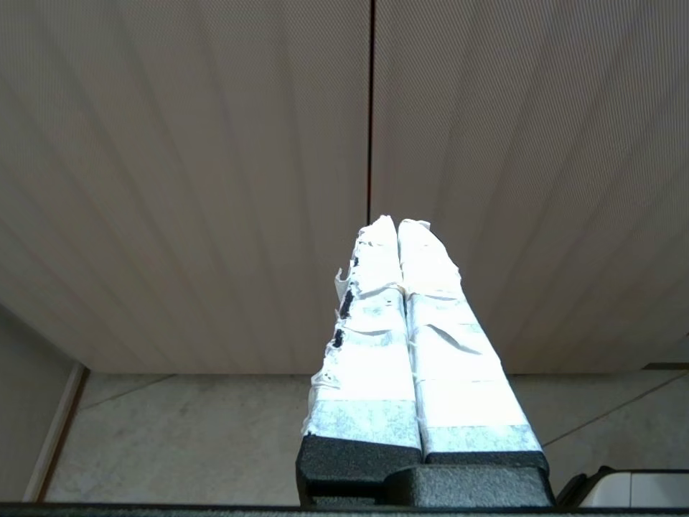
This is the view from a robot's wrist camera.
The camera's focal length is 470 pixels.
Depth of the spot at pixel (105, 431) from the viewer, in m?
0.716 meters

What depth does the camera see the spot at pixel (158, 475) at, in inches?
26.7 inches

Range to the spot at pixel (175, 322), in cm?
56.7 centimeters

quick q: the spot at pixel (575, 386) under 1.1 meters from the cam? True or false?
true

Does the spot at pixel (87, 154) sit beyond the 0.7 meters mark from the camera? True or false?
false

